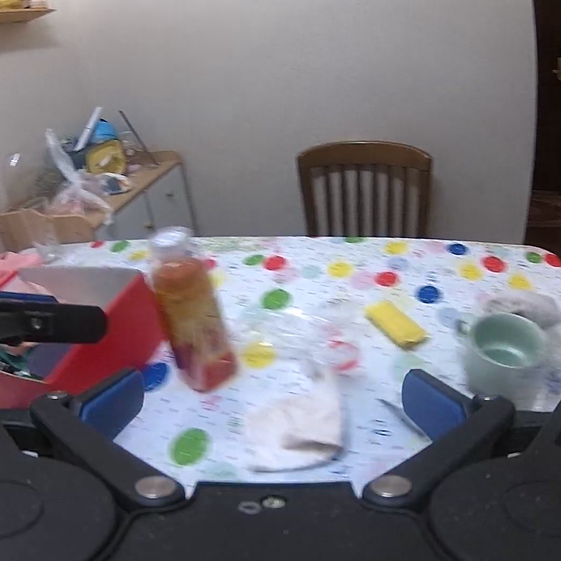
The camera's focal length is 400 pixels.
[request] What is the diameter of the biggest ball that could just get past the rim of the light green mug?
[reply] Roughly 8 cm.
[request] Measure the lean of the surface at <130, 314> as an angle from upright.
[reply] Roughly 2°.
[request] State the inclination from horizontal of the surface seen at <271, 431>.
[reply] Roughly 5°.
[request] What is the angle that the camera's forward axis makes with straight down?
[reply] Roughly 58°.
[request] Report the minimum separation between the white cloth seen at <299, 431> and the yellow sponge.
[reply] Roughly 10 cm.
